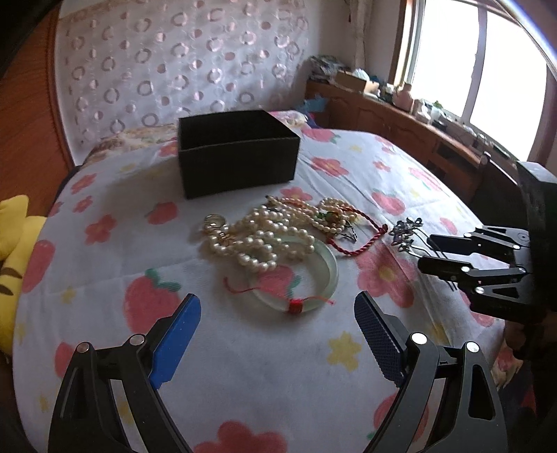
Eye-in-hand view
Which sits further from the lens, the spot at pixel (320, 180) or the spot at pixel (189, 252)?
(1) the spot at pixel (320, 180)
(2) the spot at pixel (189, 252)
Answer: 1
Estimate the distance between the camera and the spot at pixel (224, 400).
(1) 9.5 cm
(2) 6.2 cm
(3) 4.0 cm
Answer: 1
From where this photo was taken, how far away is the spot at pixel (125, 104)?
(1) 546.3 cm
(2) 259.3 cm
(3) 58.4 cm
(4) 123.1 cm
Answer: 4
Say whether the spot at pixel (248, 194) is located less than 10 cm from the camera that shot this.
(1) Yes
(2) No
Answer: 2
